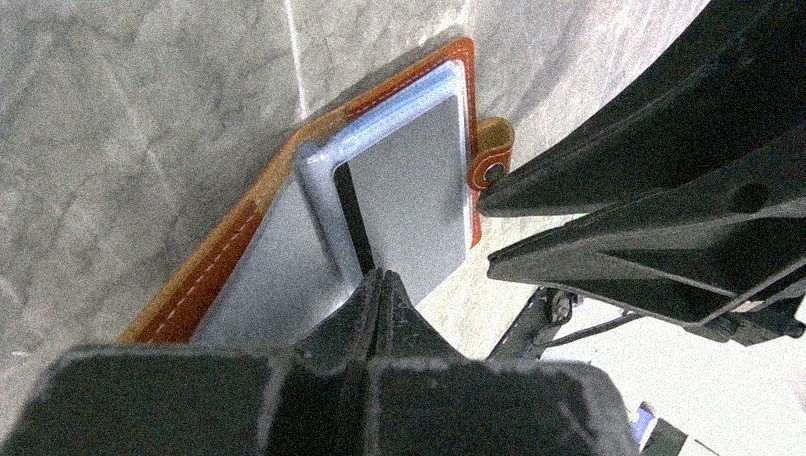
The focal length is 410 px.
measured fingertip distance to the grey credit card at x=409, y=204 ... 28 millimetres
